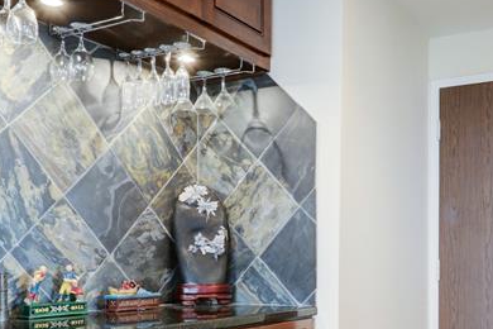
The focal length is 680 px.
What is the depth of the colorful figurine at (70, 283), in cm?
229.7
